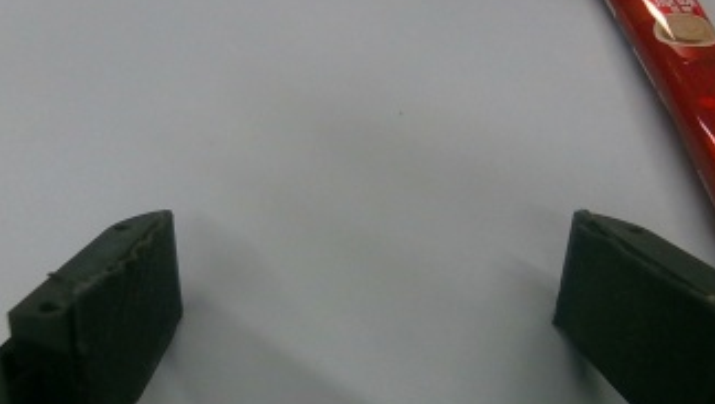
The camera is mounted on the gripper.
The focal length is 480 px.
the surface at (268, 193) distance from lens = 119 mm.
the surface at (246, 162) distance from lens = 123 mm.
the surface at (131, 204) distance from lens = 116 mm.
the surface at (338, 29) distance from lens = 148 mm.
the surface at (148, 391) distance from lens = 96 mm.
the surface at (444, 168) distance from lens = 126 mm.
